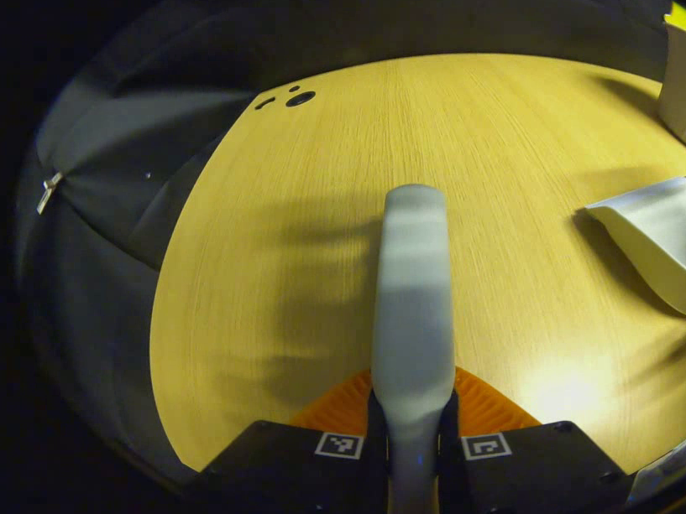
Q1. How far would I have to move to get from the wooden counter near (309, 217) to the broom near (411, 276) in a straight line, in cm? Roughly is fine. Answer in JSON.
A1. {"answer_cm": 14}

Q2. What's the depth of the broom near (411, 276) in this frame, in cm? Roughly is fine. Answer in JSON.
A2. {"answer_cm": 12}

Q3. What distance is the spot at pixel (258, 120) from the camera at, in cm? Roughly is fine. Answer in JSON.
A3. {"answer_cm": 38}

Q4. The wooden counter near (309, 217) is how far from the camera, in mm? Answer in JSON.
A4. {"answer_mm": 235}

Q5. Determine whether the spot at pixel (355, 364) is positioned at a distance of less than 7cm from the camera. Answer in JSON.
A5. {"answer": false}

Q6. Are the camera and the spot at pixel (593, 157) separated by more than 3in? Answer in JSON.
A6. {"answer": true}

